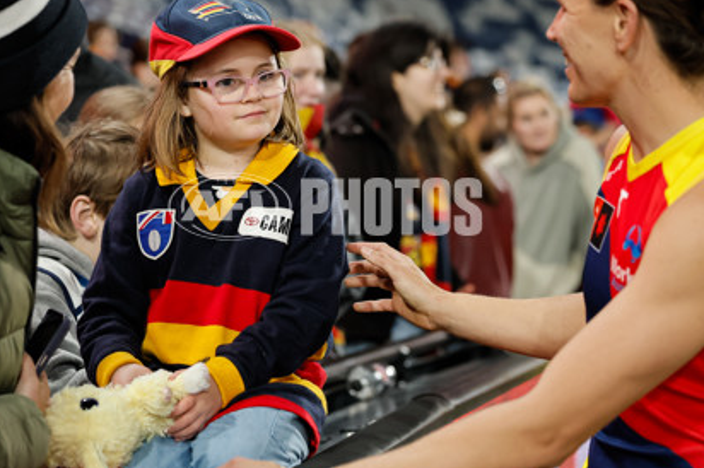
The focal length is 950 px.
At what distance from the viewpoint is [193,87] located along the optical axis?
1902 mm

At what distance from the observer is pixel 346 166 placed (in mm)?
3417

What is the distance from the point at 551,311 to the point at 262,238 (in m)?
0.56

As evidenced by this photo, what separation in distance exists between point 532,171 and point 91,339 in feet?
11.6

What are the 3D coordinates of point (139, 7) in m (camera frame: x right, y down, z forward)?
(-2.50, -2.66, 11.10)

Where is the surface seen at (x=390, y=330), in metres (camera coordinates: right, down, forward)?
(0.14, 0.34, 3.39)

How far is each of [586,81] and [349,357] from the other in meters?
1.41

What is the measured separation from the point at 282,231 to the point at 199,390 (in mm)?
378

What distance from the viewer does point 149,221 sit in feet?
6.05

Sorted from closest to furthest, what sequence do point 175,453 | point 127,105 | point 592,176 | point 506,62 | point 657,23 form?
1. point 657,23
2. point 175,453
3. point 127,105
4. point 592,176
5. point 506,62

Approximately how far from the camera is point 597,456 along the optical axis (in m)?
1.55

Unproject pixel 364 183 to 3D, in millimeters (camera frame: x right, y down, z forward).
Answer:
(46, -181, 3424)

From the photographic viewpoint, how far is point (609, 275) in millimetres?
1485

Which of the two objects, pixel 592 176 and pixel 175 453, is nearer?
pixel 175 453

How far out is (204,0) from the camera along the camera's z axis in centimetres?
188

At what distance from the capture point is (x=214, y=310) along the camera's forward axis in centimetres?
181

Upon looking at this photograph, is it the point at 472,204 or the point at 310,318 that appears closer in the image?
the point at 310,318

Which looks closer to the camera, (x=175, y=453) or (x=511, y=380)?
(x=175, y=453)

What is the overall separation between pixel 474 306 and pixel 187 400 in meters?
0.56

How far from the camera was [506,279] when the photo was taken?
4.37 meters

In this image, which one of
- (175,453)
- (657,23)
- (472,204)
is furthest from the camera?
(472,204)

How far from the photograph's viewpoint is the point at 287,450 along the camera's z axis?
172 cm

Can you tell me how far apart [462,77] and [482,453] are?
201 inches
